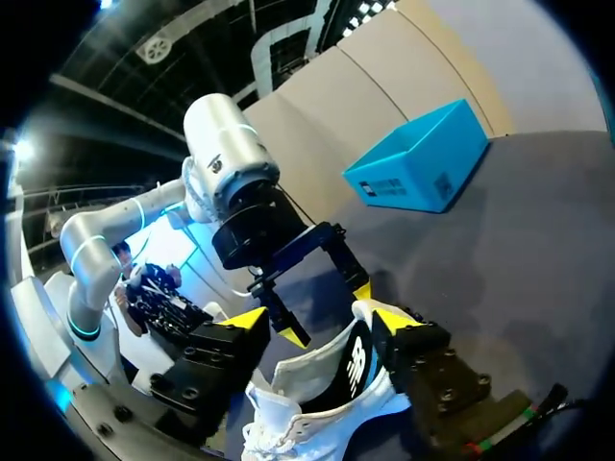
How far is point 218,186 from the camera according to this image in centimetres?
19.6

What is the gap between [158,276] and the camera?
41.26 inches

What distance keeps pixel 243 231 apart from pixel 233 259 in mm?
27

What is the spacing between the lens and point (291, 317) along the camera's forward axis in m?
0.230

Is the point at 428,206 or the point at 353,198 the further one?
the point at 353,198

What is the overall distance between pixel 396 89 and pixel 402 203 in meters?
1.811

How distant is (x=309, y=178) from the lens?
1.838 meters

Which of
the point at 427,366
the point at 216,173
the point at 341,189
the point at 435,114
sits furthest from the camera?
the point at 341,189

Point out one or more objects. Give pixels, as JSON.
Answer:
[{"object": "sneaker", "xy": [317, 414]}]

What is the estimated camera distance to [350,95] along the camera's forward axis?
161.8 cm

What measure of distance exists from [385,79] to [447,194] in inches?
74.63

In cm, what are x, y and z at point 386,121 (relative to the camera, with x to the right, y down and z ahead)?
(65.4, -114.1, 170.2)

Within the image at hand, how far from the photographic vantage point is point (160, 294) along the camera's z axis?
1011mm

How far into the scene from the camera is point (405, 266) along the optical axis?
0.326 metres

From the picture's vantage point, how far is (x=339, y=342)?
0.185m

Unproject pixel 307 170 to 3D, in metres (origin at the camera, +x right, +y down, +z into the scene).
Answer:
(-0.121, -0.617, 1.824)

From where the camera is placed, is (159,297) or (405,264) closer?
(405,264)

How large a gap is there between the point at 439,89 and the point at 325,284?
2.098 m
